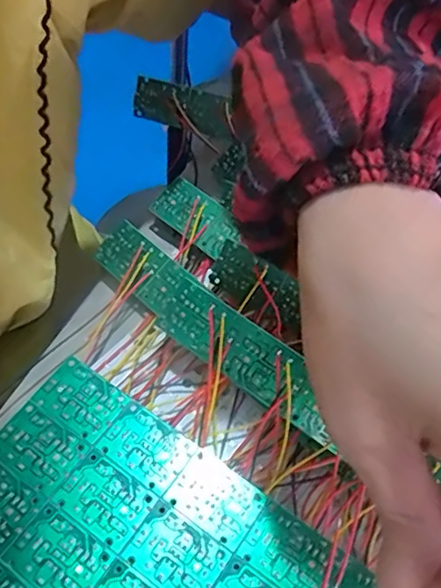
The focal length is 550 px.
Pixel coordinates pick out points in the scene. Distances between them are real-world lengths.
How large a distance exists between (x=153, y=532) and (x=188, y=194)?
0.574 feet

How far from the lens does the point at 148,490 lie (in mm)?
216

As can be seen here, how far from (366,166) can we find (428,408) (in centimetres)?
6.8

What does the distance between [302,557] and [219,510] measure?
3.6 cm

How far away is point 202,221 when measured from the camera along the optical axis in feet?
0.975

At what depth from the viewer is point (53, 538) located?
20.5cm

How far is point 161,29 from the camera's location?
25.2cm

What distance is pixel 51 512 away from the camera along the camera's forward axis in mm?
210

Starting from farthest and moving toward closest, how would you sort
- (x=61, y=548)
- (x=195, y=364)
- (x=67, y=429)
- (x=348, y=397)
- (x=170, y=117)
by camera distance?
(x=170, y=117) > (x=195, y=364) > (x=67, y=429) > (x=61, y=548) > (x=348, y=397)

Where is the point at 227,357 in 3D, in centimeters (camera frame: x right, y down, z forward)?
(0.3, 2.8, 23.9)

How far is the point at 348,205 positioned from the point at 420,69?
3.9cm

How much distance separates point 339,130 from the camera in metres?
0.148

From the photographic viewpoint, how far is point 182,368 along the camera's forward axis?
26.3 centimetres

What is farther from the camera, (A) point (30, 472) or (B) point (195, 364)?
(B) point (195, 364)

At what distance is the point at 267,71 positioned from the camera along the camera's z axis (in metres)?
0.170

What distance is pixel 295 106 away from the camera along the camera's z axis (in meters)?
0.156

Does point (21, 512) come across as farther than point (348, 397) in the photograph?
Yes

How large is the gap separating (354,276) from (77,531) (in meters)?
0.145

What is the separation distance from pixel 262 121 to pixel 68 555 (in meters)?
0.168

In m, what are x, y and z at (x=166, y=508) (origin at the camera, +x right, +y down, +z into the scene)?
(-0.021, 0.084, 0.213)

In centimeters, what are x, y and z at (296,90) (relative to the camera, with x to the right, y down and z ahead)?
(2.2, -5.8, 16.1)

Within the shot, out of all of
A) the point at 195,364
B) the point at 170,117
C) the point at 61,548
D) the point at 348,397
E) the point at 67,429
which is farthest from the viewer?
the point at 170,117
